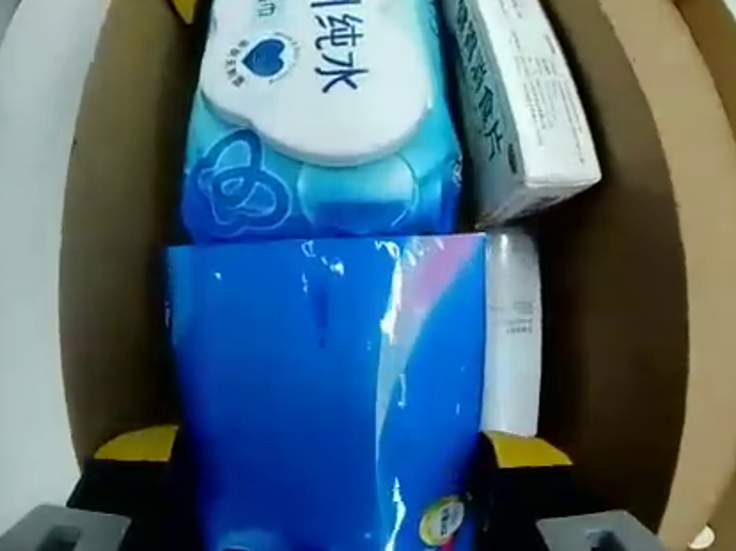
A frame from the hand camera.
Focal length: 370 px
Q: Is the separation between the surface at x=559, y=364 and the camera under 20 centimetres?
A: yes
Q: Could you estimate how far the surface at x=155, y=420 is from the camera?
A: about 0.099 metres
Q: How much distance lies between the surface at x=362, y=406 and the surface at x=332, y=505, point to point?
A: about 0.030 metres
